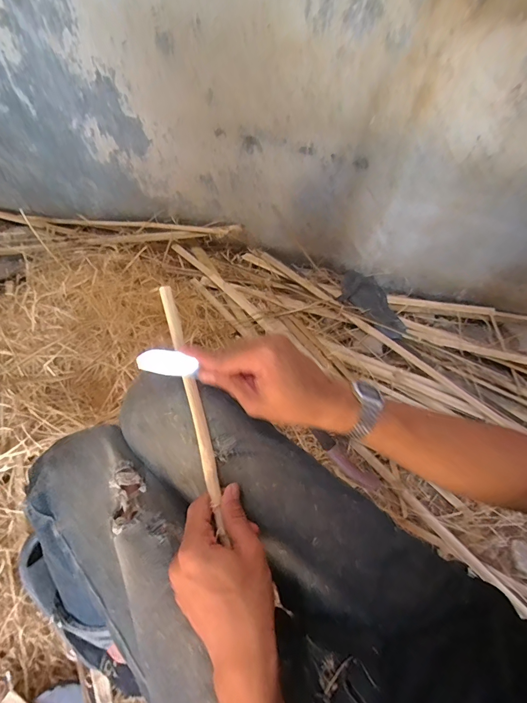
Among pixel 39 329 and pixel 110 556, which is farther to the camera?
pixel 39 329

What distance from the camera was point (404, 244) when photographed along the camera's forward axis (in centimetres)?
104.1

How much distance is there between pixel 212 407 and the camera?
1.239 ft

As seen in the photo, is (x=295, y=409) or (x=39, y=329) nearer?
(x=295, y=409)

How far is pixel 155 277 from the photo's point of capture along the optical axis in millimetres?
1021

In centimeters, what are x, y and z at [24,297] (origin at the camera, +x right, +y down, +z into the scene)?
(-59.3, -13.3, 91.4)

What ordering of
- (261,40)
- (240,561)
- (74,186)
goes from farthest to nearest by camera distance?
(74,186) → (261,40) → (240,561)

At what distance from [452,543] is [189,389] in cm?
72.7

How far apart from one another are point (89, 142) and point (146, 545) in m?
1.099

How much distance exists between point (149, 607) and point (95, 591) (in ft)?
0.209

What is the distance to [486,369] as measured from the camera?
1.018m

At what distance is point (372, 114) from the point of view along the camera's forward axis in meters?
0.800

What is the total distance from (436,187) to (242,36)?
1.770ft

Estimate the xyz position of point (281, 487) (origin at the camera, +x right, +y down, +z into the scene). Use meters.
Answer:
(0.018, 0.137, 0.372)

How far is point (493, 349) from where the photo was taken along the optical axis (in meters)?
1.035

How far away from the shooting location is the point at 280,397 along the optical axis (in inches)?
13.66

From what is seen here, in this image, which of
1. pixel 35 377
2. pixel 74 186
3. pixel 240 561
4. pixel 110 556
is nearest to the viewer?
pixel 240 561

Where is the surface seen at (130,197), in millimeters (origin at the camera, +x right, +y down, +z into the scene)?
(-410, -474, 1135)

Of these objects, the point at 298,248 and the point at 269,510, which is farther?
the point at 298,248

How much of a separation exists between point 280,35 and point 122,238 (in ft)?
2.169

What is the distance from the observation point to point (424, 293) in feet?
3.770

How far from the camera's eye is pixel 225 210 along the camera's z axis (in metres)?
1.074

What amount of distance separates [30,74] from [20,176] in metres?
0.344
